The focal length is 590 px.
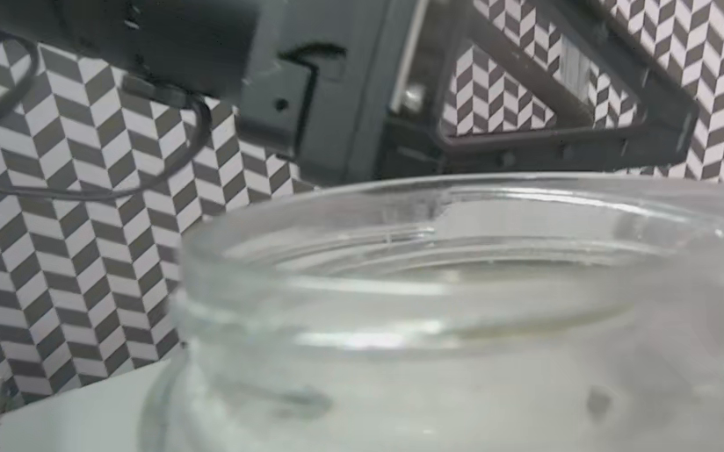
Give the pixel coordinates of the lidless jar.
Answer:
(508, 430)

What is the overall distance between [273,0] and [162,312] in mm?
597

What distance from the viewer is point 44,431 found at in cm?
57.4

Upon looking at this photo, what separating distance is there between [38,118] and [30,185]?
61mm

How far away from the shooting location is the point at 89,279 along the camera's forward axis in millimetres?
638

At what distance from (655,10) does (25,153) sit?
64.7 cm

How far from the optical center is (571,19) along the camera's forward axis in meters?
0.129

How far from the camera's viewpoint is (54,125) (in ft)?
1.884

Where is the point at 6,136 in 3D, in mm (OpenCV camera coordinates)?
(-301, -75, 567)

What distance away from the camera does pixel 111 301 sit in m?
0.652

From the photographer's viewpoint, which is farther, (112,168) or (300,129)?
(112,168)

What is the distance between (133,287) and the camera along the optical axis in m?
0.654

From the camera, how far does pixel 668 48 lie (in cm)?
60.5

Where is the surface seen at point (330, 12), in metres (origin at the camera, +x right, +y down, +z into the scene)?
(-0.005, -0.040, 0.120)

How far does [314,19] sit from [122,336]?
24.26 inches

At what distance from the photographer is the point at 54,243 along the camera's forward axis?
617 mm
